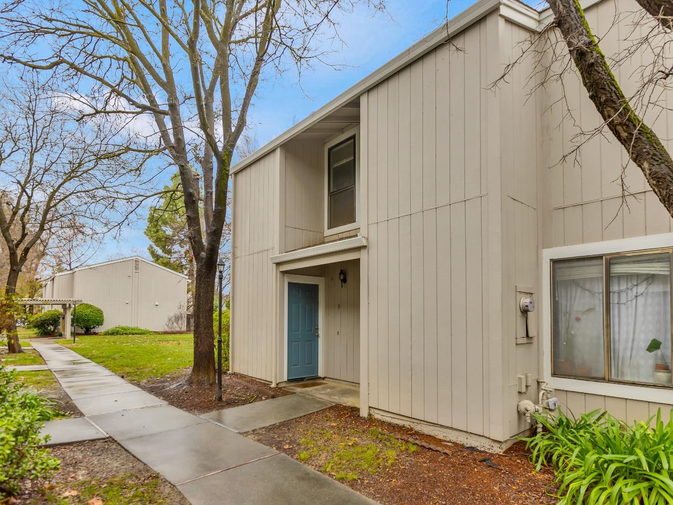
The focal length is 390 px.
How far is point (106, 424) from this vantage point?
5.68 metres

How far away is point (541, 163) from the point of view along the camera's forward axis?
5224 millimetres

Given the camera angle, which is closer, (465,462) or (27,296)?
(465,462)

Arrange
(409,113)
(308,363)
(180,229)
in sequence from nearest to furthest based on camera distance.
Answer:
(409,113)
(308,363)
(180,229)

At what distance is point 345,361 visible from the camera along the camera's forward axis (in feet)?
27.1

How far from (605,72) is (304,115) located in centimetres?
576

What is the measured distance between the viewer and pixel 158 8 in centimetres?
819

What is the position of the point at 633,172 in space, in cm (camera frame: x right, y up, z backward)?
(346, 93, -448)

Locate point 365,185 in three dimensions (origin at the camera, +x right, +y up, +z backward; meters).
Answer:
(0.48, 1.09, -6.34)

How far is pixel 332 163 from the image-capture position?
8.68 m

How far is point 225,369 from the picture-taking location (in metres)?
9.50

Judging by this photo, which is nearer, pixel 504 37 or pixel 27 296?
pixel 504 37

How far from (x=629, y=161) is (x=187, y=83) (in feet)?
26.4

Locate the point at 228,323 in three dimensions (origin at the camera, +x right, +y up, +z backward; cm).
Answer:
(-283, -187, -1021)

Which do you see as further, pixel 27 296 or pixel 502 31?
pixel 27 296

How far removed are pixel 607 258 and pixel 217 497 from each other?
195 inches

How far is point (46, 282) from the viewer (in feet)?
90.7

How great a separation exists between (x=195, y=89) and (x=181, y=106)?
5.28 feet

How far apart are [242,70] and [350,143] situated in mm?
2608

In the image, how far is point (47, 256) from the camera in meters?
25.3

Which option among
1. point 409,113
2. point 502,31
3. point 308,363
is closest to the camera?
point 502,31

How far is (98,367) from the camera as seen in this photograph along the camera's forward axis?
10.7m

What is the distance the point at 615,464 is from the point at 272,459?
11.0 ft
